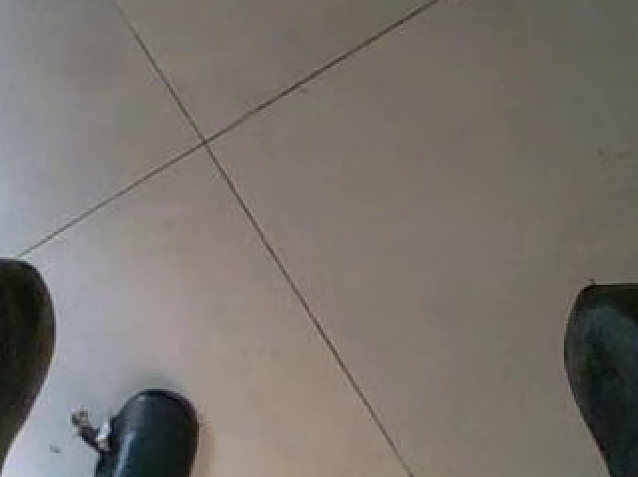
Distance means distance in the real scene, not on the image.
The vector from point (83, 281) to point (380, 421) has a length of 26.0 centimetres.
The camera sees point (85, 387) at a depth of 62.7 centimetres.
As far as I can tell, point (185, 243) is 64.0 centimetres from the camera.
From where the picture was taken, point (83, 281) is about 63.0 centimetres away.
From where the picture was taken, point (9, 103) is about 62.9 centimetres away.
